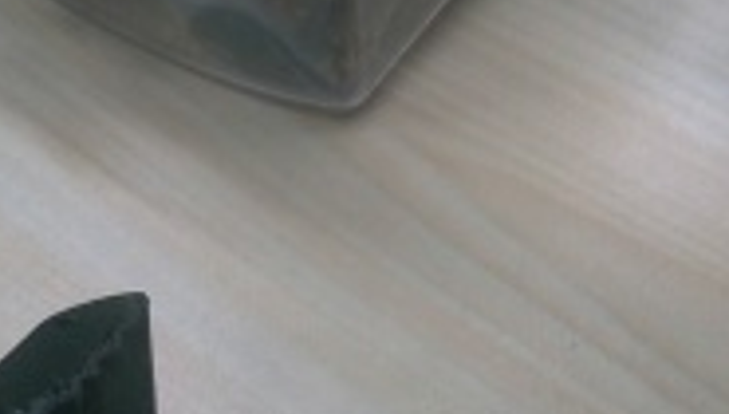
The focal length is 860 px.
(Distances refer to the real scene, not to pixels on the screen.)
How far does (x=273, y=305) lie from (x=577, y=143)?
72 millimetres

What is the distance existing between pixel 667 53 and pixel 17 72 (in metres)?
0.140

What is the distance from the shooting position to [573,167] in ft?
0.567

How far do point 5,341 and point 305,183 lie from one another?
0.198 feet

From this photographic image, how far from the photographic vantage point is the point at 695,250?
6.40 inches

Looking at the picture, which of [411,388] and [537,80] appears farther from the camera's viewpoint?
[537,80]

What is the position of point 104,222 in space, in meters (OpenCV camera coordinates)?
(-0.047, 0.003, 0.157)

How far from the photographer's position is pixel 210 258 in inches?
6.06

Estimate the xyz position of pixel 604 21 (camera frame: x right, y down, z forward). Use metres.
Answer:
(0.055, -0.042, 0.201)

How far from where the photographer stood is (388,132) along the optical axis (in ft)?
0.574

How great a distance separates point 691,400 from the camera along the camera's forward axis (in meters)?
0.143

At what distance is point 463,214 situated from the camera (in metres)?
0.164

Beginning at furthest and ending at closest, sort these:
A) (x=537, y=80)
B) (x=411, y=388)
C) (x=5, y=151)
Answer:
1. (x=537, y=80)
2. (x=5, y=151)
3. (x=411, y=388)

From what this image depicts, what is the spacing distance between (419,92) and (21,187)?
81 millimetres

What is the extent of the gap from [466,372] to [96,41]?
0.105m

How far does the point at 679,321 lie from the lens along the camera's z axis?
15.3cm

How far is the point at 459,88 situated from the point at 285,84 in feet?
0.125

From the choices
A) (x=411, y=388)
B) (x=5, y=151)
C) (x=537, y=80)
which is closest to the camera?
(x=411, y=388)

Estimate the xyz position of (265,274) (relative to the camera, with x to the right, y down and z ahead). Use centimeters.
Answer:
(-1.7, 1.2, 15.3)

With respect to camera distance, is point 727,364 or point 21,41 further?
point 21,41

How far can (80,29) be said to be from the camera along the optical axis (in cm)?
18.6

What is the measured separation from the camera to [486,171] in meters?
0.171
